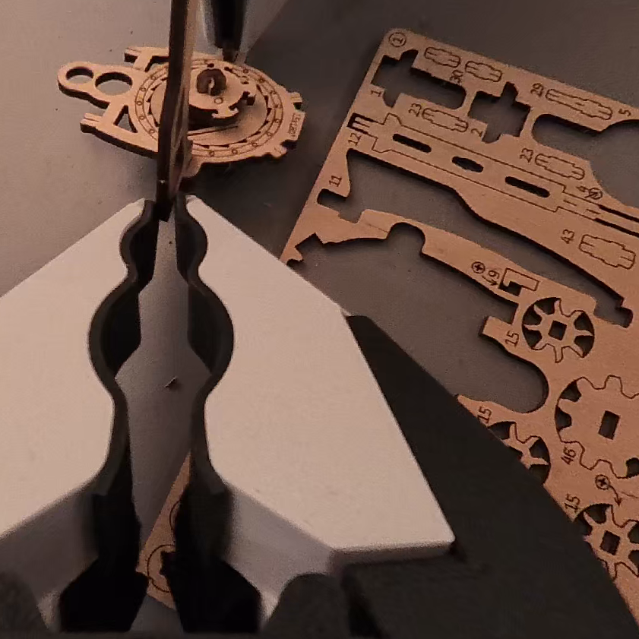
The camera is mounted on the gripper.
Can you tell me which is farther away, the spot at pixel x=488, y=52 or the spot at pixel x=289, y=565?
The spot at pixel x=488, y=52.
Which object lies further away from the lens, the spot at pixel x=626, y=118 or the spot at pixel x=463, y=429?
The spot at pixel x=626, y=118.
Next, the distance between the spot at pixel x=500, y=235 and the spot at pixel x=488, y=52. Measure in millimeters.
55 mm.
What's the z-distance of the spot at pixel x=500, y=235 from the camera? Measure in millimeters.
176 mm.
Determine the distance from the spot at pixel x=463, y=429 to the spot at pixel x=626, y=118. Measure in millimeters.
134 mm.
